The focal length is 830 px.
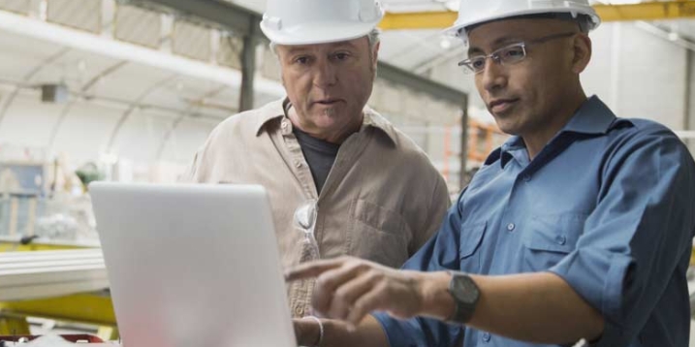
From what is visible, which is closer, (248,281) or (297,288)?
(248,281)

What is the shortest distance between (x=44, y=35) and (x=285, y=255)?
8.79 metres

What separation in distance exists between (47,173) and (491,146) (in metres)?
9.02

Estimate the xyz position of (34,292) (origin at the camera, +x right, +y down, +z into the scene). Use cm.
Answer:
(-125, 48, 330)

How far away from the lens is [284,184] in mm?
2103

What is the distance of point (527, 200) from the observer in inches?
63.5

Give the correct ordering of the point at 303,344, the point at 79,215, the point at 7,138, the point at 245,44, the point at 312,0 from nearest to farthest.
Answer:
the point at 303,344 < the point at 312,0 < the point at 245,44 < the point at 79,215 < the point at 7,138

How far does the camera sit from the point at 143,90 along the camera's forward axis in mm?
15360

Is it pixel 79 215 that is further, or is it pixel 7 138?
pixel 7 138

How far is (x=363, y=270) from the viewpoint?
3.79ft

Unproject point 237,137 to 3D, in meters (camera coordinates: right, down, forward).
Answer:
(-0.29, -0.10, 2.21)

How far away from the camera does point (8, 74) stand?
42.3ft

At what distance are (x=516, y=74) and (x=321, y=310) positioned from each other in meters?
0.68

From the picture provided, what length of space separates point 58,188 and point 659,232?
9.61 meters

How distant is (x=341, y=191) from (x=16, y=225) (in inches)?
230

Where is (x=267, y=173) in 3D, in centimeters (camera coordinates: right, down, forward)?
(-21, 0, 213)

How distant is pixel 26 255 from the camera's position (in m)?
3.84

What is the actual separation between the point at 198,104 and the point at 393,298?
1575 centimetres

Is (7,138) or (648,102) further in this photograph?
(648,102)

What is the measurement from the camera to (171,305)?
134cm

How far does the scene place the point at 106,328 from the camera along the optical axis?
4.42 metres

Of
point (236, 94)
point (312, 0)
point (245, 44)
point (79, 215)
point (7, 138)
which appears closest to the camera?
point (312, 0)

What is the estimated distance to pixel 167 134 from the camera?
1723cm
